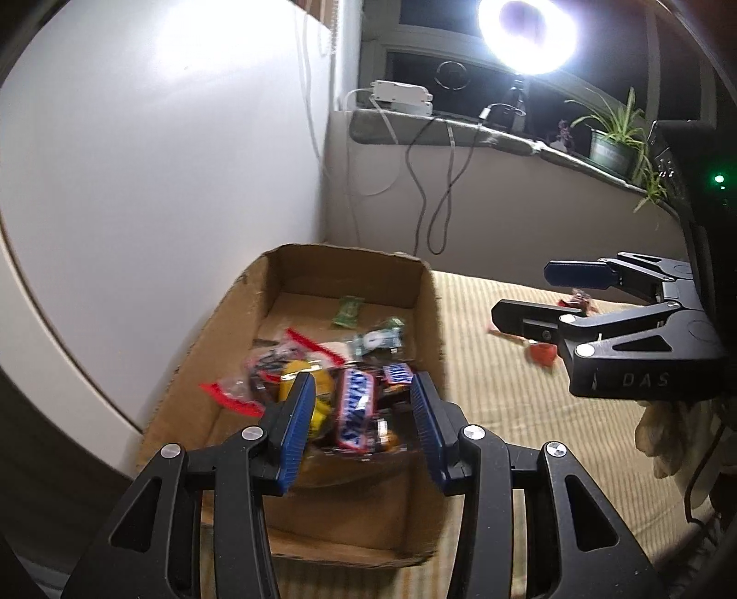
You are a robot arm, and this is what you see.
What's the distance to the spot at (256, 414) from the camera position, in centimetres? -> 13.7 cm.
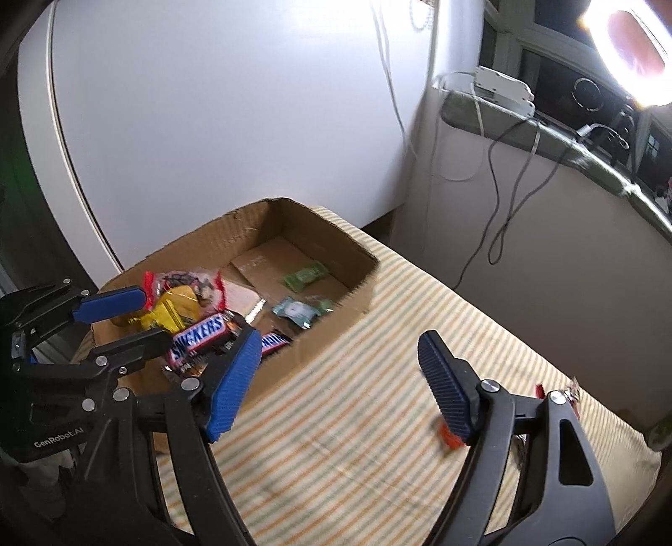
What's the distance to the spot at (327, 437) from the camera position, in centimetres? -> 17.4 cm.
